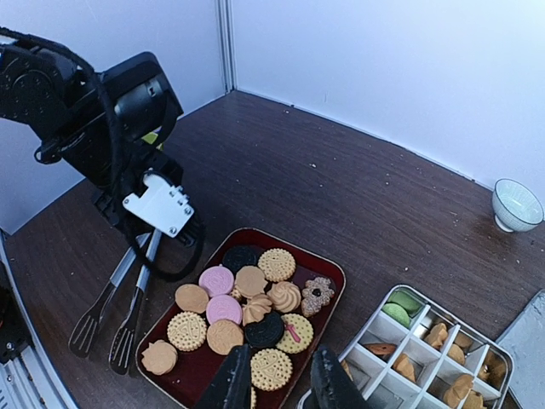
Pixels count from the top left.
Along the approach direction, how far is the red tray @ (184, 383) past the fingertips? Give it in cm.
9.6cm.
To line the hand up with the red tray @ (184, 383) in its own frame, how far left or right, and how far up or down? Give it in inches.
Left: 4.0in and down: 7.8in.
